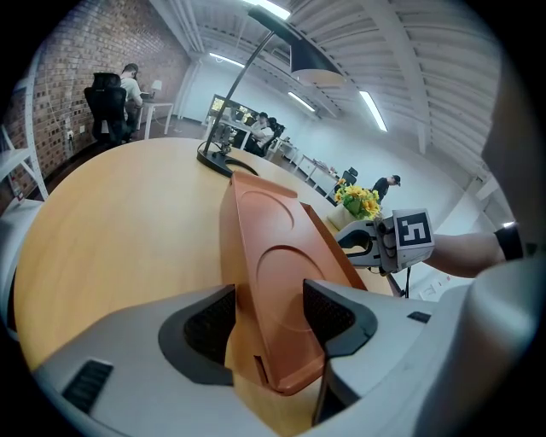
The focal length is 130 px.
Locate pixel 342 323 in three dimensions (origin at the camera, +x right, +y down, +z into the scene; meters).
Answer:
(0.043, 0.067, 0.060)

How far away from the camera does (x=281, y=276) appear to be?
0.121 meters

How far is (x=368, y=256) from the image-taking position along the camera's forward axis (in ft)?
0.601

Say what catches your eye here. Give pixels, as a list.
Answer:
- box [274, 255]

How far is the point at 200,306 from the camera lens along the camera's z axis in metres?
0.062

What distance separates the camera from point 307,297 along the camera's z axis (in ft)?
0.338

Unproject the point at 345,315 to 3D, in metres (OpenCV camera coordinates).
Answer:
(0.044, 0.060, 0.059)

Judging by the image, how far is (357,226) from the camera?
22.0 centimetres

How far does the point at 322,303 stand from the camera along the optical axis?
84 millimetres

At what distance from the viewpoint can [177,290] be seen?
0.116m

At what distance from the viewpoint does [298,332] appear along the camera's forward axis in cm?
9.4
